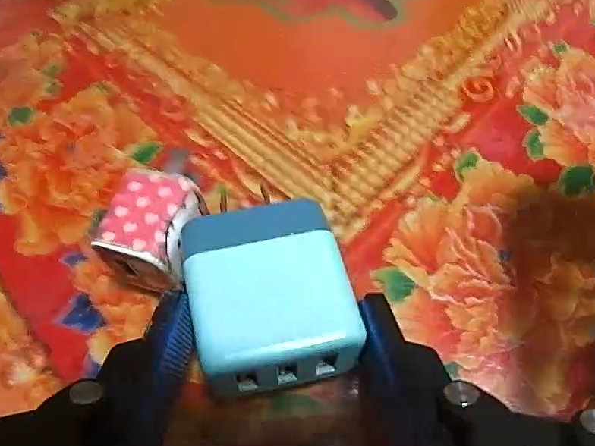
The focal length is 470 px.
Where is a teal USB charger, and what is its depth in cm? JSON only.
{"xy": [266, 281], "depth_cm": 10.8}
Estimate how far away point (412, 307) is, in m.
0.142
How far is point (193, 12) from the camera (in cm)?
26.5
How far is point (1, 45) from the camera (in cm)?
28.7
